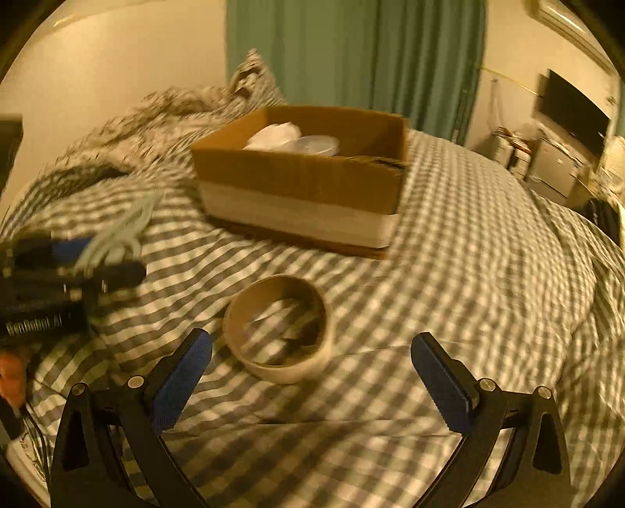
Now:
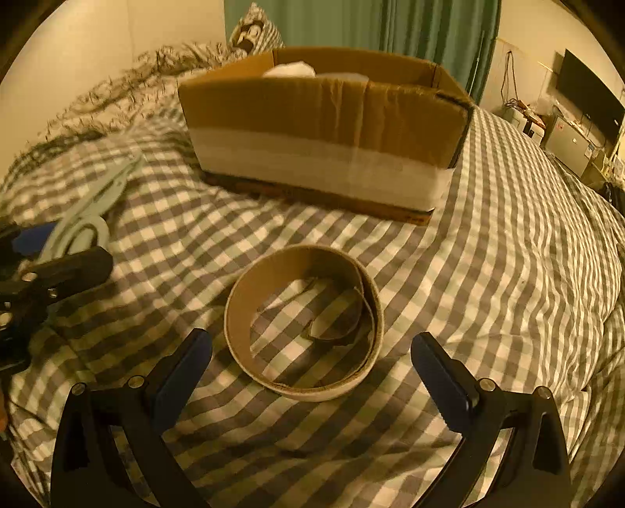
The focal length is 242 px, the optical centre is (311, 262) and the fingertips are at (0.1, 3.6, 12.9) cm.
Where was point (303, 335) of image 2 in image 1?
[280, 338]
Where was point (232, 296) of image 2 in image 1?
[231, 308]
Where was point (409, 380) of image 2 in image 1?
[356, 371]
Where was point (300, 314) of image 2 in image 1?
[278, 324]
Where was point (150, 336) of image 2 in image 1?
[167, 338]
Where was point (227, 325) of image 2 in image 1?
[226, 330]
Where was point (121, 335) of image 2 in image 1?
[144, 336]
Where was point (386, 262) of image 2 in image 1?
[344, 288]
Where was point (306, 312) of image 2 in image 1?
[282, 322]
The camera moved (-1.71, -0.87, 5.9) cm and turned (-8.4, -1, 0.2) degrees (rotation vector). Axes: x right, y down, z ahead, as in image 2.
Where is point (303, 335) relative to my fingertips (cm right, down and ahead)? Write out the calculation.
In image 1: (280, 338)
Lens distortion: small
Corrected for the turn = (280, 338) rotated by (8.4, 1, -0.2) degrees = (285, 300)
Parallax in y = 300 - 335 = -35 px
Pixels from centre = 300 - 262 = 38 px
Depth = (focal length · move down - pixels from centre · move ahead) / parallax = (242 · (-0.87) - 38 · 5.9) / (-35) = (-210.54 - 224.2) / (-35) = -434.74 / (-35) = 12.4 cm
Right of the camera ≈ -0.4 cm
Down from the camera ≈ 3.9 cm
Offset = (right, down, depth) - fingertips = (-0.4, 3.9, 12.4) - (0.1, 3.6, 12.9) = (-0.5, 0.3, -0.5) cm
Between the fingers? yes
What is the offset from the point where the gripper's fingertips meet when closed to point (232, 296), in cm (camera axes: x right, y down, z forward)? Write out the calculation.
In image 1: (231, 308)
Lens distortion: too large to triangulate
Depth ≈ 12.5 cm
Right of the camera ≈ -4.3 cm
Down from the camera ≈ 1.8 cm
Offset = (right, down, depth) - fingertips = (-4.3, 1.8, 12.5) - (0.1, 3.6, 12.9) = (-4.4, -1.8, -0.4) cm
Between the fingers? no
